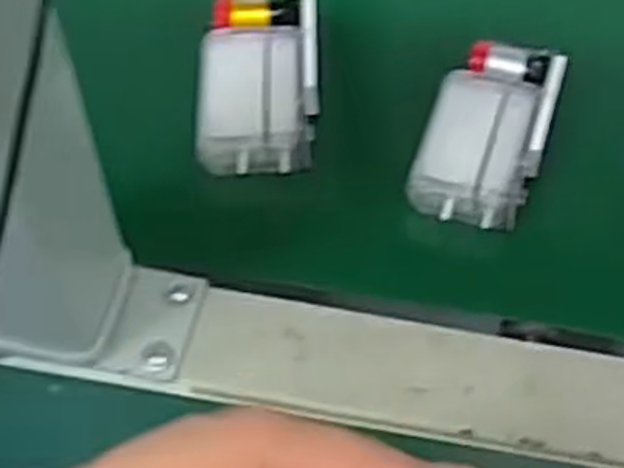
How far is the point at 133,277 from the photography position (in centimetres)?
36.4

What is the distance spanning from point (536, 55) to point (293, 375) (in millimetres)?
158

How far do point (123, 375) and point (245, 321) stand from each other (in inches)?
1.68

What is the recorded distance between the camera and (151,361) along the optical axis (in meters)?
0.349

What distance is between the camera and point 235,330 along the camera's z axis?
0.356 m

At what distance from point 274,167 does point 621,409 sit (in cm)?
15.3

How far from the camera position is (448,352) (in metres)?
0.348

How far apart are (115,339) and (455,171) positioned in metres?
0.130

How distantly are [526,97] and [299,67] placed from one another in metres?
0.088

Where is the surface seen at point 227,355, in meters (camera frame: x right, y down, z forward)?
(-0.027, 0.040, 0.350)

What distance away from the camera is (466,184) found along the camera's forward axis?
367mm

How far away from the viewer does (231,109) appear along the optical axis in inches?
15.24

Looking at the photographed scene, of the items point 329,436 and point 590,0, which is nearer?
point 329,436

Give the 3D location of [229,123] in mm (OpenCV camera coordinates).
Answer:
(-29, -40, 385)

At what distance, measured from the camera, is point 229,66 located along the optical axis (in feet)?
1.310

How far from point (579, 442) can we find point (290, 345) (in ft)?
0.332

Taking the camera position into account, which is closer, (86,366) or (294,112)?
(86,366)

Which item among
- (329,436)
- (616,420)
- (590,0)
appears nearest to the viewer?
(329,436)

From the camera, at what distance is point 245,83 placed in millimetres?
393

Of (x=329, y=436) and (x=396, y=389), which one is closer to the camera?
(x=329, y=436)

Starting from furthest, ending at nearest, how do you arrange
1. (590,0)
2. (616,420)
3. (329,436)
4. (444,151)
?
1. (590,0)
2. (444,151)
3. (616,420)
4. (329,436)

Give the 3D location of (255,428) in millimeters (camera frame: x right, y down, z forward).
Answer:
(-9, 33, 177)

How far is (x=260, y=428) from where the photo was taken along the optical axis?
0.583ft
